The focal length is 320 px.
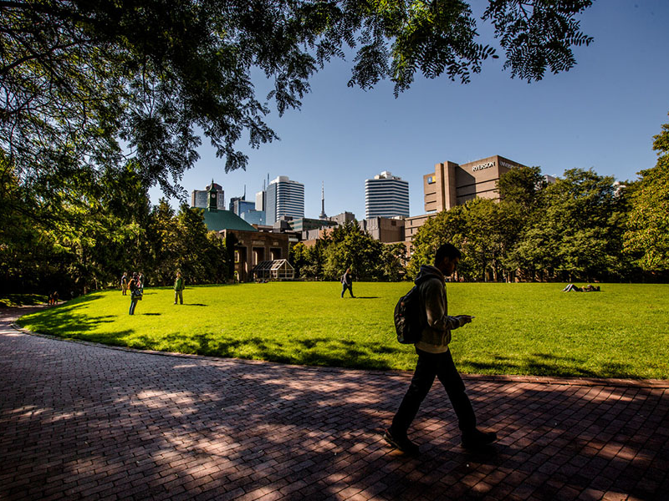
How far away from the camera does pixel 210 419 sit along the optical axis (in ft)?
14.9

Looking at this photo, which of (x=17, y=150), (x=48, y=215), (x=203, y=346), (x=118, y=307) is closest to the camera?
(x=17, y=150)

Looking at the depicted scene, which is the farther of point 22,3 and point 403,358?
point 403,358

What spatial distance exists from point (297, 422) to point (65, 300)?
4460 cm

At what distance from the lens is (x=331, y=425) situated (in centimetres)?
435

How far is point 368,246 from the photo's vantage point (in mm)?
57804

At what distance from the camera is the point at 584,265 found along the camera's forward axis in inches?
1504

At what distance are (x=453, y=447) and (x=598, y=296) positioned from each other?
20.6m

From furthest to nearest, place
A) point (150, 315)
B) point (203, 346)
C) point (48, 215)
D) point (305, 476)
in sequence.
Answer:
point (150, 315) > point (203, 346) > point (48, 215) > point (305, 476)

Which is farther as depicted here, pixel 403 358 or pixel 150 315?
pixel 150 315

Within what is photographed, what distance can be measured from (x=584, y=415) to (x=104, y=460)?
20.0 ft

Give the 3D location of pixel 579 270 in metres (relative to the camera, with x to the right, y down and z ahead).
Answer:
(27.76, 2.25, 38.34)

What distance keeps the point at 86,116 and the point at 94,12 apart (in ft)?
8.92

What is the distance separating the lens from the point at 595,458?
3.55m

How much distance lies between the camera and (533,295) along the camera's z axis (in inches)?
825

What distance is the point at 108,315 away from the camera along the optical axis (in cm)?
1611

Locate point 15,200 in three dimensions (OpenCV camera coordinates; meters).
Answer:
(-7.21, -1.12, 6.99)

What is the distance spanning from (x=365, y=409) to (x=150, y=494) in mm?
2918

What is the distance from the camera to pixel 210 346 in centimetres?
898

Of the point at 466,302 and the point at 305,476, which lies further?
the point at 466,302

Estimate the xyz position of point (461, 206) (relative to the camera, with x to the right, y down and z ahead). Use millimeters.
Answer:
(20058, -6994, 52808)

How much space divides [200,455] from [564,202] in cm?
5093

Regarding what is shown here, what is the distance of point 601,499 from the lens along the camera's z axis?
292 centimetres
